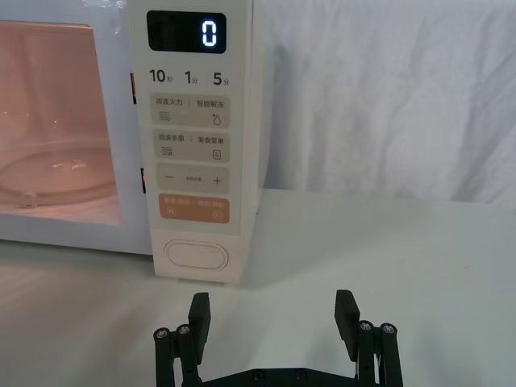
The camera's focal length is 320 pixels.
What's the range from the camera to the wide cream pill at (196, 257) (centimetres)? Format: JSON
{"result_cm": 28.1}

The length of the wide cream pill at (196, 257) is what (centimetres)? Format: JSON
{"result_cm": 5.8}

